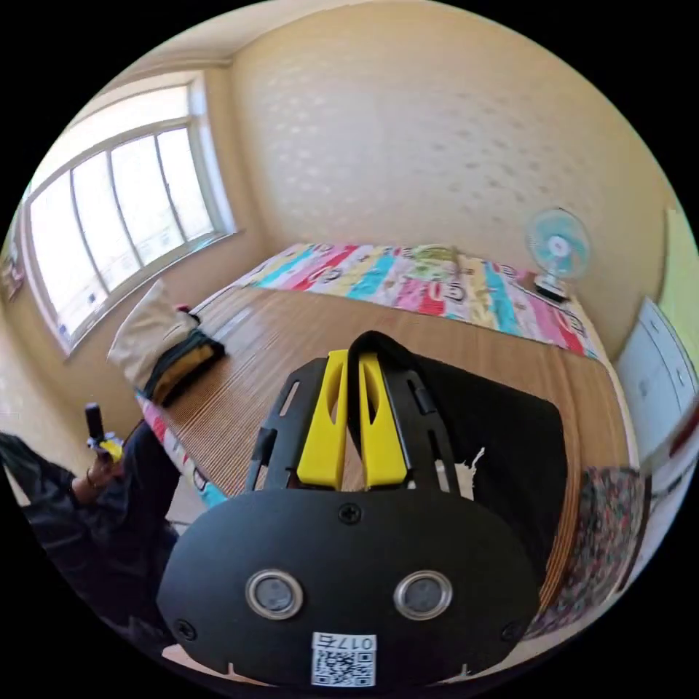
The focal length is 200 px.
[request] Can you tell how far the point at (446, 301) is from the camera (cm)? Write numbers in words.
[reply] seventy-five centimetres
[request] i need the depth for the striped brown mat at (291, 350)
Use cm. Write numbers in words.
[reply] sixty-three centimetres
